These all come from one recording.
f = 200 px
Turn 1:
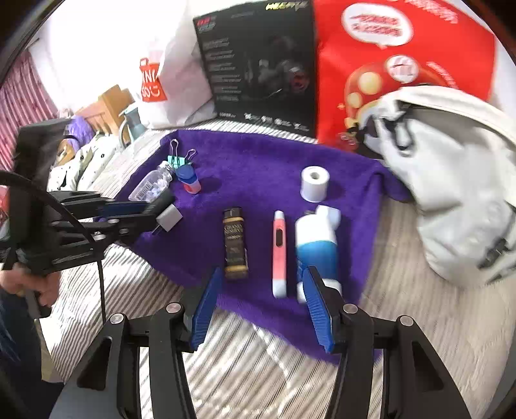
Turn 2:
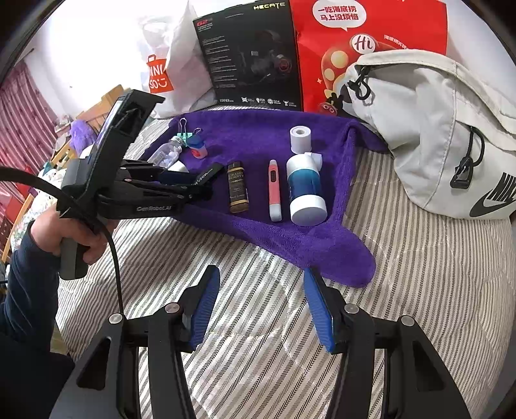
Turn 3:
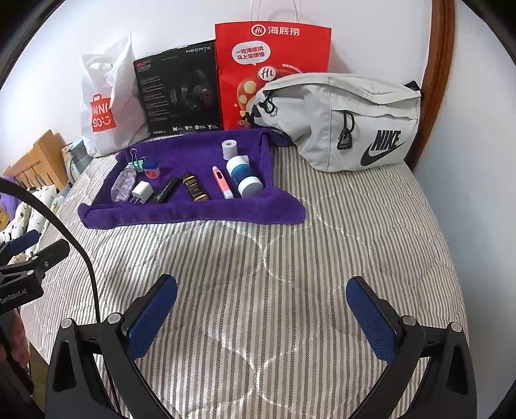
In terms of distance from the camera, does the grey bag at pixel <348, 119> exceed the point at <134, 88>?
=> no
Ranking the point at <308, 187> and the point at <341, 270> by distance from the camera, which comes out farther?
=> The point at <308, 187> is further away.
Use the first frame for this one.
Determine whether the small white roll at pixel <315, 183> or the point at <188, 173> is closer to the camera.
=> Closer: the small white roll at pixel <315, 183>
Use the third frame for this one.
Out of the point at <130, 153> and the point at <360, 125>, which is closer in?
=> The point at <360, 125> is in front.
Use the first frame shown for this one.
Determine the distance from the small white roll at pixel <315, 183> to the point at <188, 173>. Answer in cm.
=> It's about 15.3 cm.
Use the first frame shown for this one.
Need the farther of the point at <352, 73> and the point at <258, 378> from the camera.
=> The point at <352, 73>.
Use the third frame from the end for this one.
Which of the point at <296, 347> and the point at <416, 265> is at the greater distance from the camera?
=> The point at <416, 265> is the farther one.
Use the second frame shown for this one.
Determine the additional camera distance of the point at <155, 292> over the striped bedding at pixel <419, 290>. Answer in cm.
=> The point at <155, 292> sits 4.9 cm further back.
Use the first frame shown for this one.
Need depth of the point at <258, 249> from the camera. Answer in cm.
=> Roughly 20.1 cm from the viewpoint.
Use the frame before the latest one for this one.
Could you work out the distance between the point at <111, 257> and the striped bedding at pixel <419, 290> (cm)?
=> Approximately 39.5 cm.
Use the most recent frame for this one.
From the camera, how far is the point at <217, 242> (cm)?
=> About 26.5 cm.
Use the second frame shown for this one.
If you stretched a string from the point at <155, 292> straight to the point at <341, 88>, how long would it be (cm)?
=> I'd say 37.6 cm.
